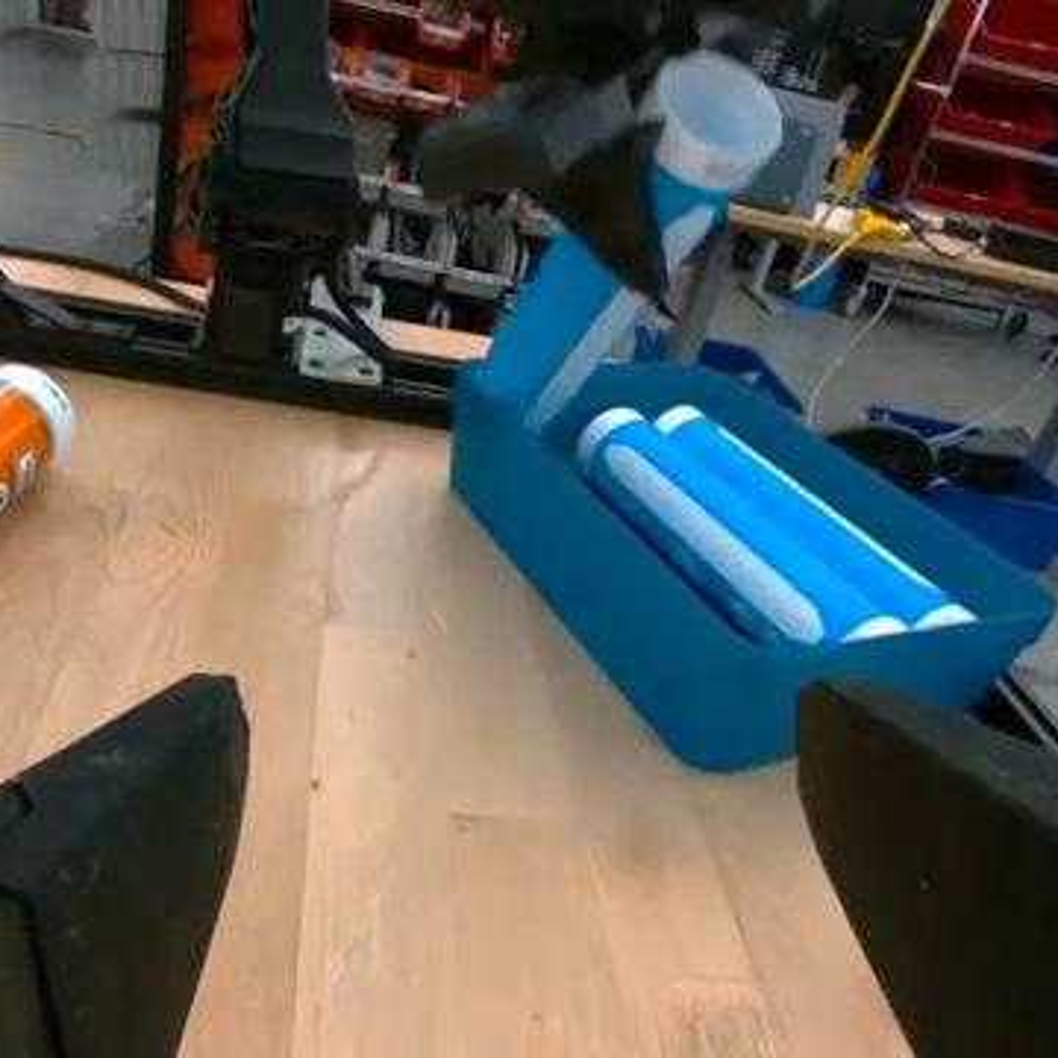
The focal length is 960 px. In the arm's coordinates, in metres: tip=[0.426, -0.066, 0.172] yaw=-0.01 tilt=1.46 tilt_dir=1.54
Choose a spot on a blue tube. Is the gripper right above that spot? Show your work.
Blue tube: at (765, 583)
Spot straight below the gripper: below the image
Gap right in the image ≈ 0.159 m
Gap up in the image ≈ 0.275 m
Image right, in the arm's axes = (cos(yaw), sin(yaw)) = (cos(-0.01), sin(-0.01)) = (1.000, -0.010)
Image up, in the arm's axes = (-sin(yaw), cos(yaw)) = (0.010, 1.000)
Move = gap right × image right + gap up × image up = 0.159 × (1.000, -0.010) + 0.275 × (0.010, 1.000) = (0.162, 0.273) m
Target = tip + move = (0.426, -0.066) + (0.162, 0.273) = (0.588, 0.207) m
Distance to move = √(0.162² + 0.273²) = 0.317 m
Lined up (within 0.02 m)? 0.317 ≥ 0.02, so no
